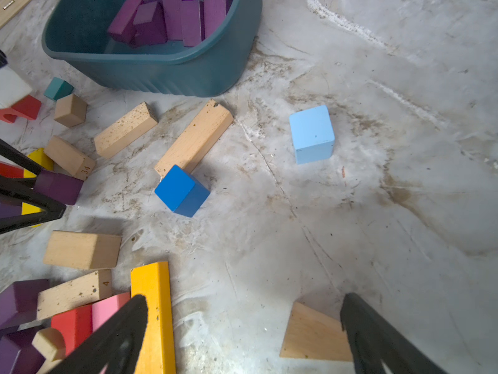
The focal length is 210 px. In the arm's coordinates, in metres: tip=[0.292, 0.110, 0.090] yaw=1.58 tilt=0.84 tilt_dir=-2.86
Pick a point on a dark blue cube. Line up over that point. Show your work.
Dark blue cube: at (182, 191)
Spot straight below the gripper: (274, 288)
Offset right in the image ≈ -0.069 m
Offset up in the image ≈ 0.069 m
Image right, in the arm's axes = (cos(yaw), sin(yaw)) = (cos(1.58), sin(1.58)) = (-0.009, 1.000)
Image up, in the arm's axes = (-sin(yaw), cos(yaw)) = (-1.000, -0.009)
Move = offset right × image right + offset up × image up = -0.069 × (-0.009, 1.000) + 0.069 × (-1.000, -0.009) = (-0.068, -0.070) m
New position = tip + move = (0.292, 0.110) + (-0.068, -0.070) = (0.224, 0.040) m
Length of the move = √((-0.068)² + (-0.070)²) = 0.098 m
Lined up before moving (within 0.02 m)? 0.098 ≥ 0.02, so no
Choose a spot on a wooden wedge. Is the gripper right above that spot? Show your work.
Wooden wedge: at (312, 333)
Spot straight below the gripper: (274, 288)
Offset right in the image ≈ 0.027 m
Offset up in the image ≈ -0.019 m
Image right, in the arm's axes = (cos(yaw), sin(yaw)) = (cos(1.58), sin(1.58)) = (-0.009, 1.000)
Image up, in the arm's axes = (-sin(yaw), cos(yaw)) = (-1.000, -0.009)
Move = offset right × image right + offset up × image up = 0.027 × (-0.009, 1.000) + (-0.019) × (-1.000, -0.009) = (0.019, 0.027) m
New position = tip + move = (0.292, 0.110) + (0.019, 0.027) = (0.311, 0.137) m
Length of the move = √(0.019² + 0.027²) = 0.033 m
Lined up (within 0.02 m)? 0.033 ≥ 0.02, so no
